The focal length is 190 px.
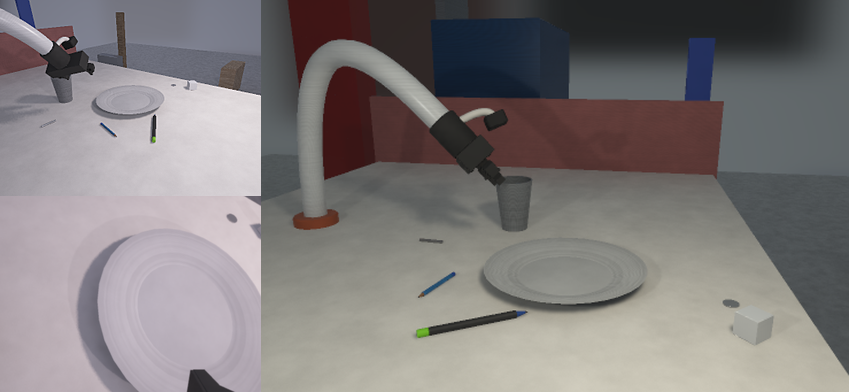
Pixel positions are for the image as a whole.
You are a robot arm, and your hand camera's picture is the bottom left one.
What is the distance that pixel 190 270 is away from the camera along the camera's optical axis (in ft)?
1.012

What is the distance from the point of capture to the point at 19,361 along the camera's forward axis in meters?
0.188

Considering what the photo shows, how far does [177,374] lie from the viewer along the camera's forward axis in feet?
0.755

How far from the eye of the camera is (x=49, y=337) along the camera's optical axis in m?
0.206

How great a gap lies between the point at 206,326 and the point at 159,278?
0.311 ft

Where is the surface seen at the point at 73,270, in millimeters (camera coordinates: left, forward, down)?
(75, 247, -31)

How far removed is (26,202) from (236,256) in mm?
361

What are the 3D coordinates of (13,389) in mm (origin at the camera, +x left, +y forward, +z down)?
(113, 177, 93)

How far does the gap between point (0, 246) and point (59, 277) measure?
0.266 ft

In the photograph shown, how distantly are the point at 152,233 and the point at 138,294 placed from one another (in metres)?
0.099

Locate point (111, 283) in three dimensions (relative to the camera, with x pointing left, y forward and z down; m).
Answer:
(0.024, 0.239, -0.013)

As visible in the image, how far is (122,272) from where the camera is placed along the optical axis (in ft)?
0.834

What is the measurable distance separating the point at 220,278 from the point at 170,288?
0.314ft

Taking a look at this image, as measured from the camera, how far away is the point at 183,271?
303 mm

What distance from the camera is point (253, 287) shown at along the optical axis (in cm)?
31.7

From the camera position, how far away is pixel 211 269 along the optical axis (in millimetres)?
318

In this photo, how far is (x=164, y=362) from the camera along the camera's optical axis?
231mm
